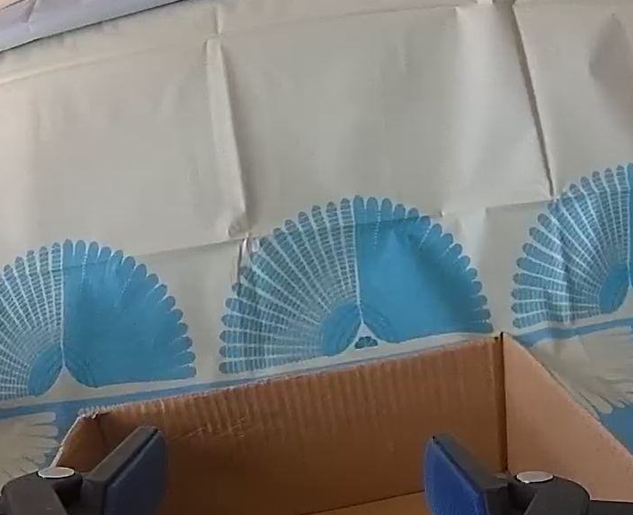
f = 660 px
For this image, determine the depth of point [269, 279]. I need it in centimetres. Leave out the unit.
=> 65.6
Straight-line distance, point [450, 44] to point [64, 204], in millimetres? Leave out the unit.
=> 436
